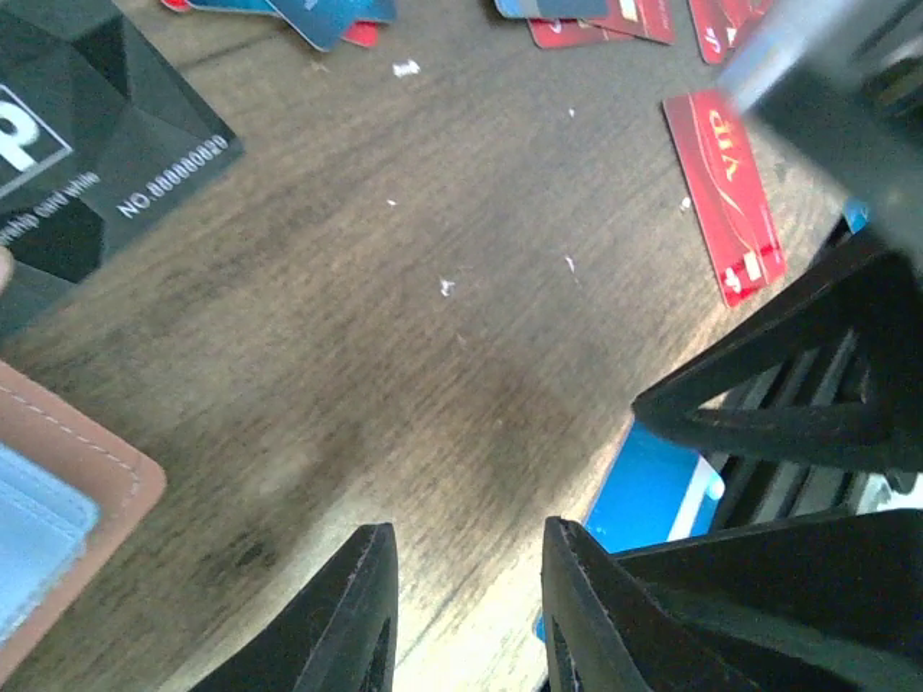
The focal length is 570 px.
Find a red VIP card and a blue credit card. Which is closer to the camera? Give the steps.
Red VIP card: at (710, 136), depth ≈ 23.1 cm
Blue credit card: at (661, 493), depth ≈ 19.4 cm
Depths: 19.4 < 23.1
Closer: blue credit card
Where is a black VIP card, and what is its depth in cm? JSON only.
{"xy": [110, 140], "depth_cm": 11.1}
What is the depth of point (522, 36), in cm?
17.8
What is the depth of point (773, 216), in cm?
25.5
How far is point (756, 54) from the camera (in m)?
0.061
